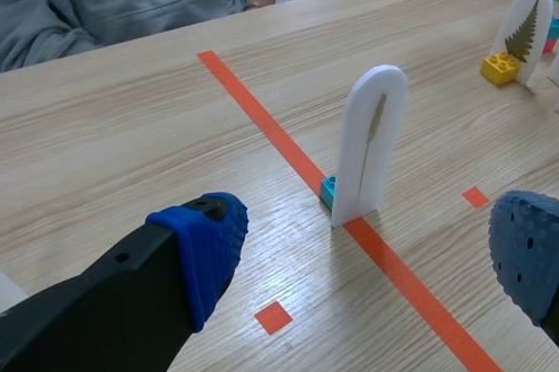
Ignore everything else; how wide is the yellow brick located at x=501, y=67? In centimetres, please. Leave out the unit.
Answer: 4.1
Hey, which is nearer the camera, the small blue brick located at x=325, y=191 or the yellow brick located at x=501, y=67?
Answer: small blue brick
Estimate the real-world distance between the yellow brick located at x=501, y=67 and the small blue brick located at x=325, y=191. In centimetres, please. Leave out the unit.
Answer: 29.2
